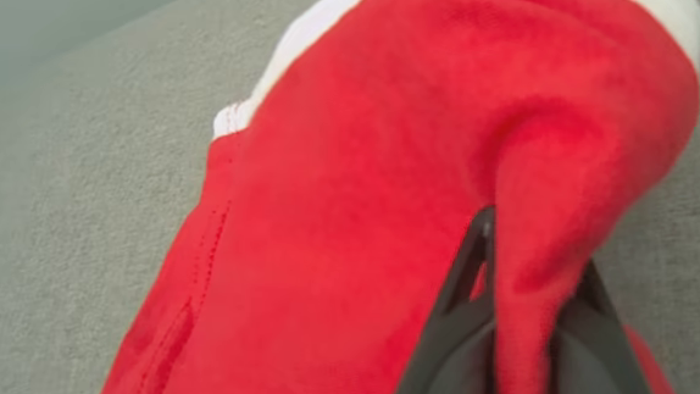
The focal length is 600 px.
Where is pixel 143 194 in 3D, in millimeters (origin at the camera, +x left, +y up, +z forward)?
(83, 1, 276)

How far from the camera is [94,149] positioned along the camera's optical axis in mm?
316

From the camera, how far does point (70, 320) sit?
0.278 meters

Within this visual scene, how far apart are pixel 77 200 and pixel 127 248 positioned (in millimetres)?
54

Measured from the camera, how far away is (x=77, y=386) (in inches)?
10.27

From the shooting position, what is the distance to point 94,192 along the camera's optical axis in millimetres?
302

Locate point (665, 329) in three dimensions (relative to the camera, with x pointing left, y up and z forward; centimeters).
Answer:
(-7.4, -3.2, 13.1)

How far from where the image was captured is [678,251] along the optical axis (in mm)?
135

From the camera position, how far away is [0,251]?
13.32 inches

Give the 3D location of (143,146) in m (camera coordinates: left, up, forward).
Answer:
(0.087, 0.022, 0.290)

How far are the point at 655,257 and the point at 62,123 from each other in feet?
1.006

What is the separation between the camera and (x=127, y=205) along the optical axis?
281 mm

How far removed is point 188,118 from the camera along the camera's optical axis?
27.7 cm

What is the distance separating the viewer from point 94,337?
264 millimetres
